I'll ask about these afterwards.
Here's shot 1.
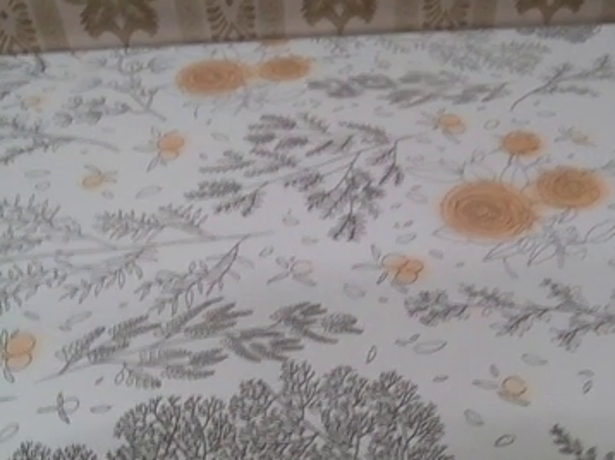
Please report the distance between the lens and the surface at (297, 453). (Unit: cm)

20.6cm

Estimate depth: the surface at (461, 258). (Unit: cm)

26.8cm

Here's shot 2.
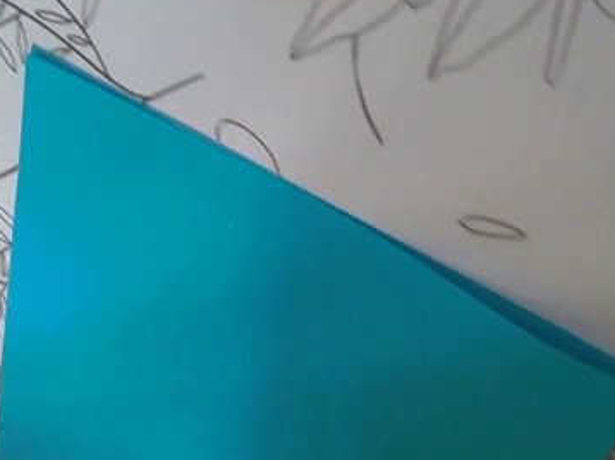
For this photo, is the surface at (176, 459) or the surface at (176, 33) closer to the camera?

the surface at (176, 33)

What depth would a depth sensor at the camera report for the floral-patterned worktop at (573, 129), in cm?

6.6cm

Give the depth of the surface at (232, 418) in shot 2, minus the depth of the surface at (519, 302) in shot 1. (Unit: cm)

-14.6cm

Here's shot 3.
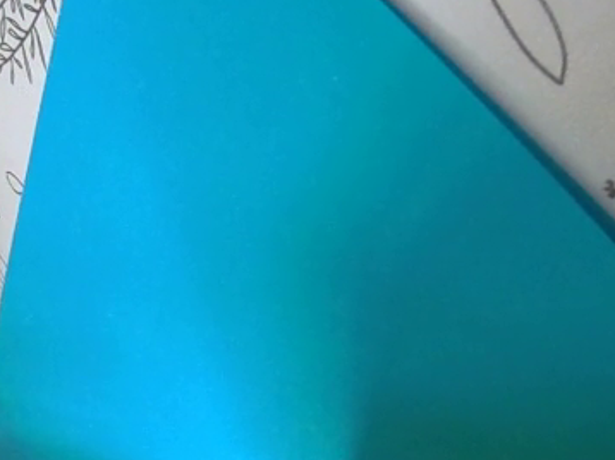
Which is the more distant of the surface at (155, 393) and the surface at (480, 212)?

the surface at (155, 393)

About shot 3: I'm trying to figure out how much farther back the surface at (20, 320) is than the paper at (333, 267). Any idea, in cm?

6.4cm

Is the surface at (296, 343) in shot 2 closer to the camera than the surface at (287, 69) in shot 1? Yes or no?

yes

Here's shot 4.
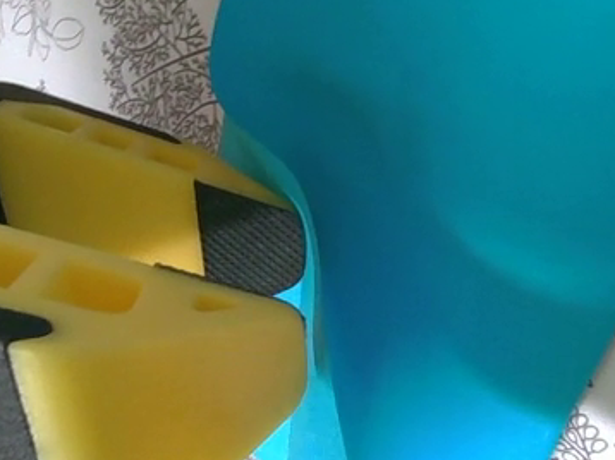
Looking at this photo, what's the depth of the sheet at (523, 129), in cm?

9.7cm

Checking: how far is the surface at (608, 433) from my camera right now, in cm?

9.7cm

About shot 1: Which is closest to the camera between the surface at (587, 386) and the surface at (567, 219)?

the surface at (587, 386)

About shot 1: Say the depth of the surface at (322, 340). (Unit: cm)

24.1cm

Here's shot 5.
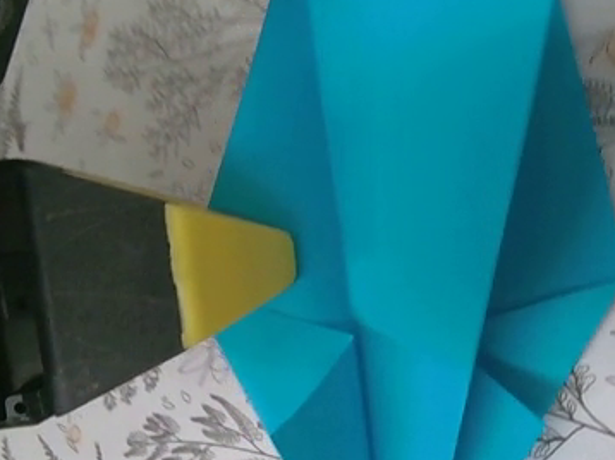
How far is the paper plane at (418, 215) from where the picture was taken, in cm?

16.7cm

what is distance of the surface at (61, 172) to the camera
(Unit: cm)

16.0cm

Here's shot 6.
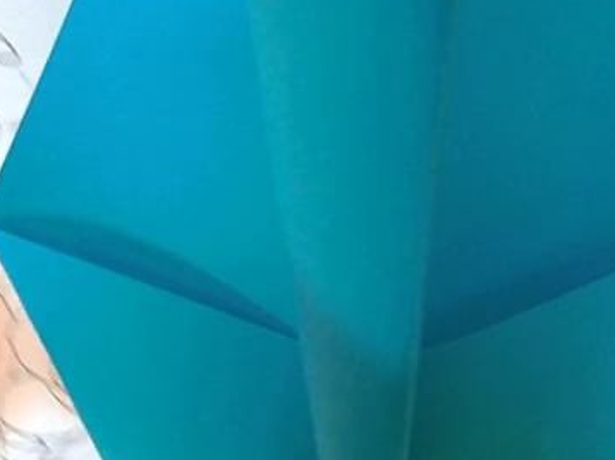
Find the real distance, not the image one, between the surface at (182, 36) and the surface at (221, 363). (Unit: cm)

4.1cm

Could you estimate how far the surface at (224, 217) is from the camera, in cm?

8.3cm

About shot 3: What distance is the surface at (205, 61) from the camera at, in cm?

8.1cm

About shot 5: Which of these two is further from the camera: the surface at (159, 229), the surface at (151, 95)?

the surface at (151, 95)

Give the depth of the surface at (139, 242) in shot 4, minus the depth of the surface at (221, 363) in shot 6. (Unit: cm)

5.0cm

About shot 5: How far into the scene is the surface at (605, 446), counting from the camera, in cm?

16.6cm

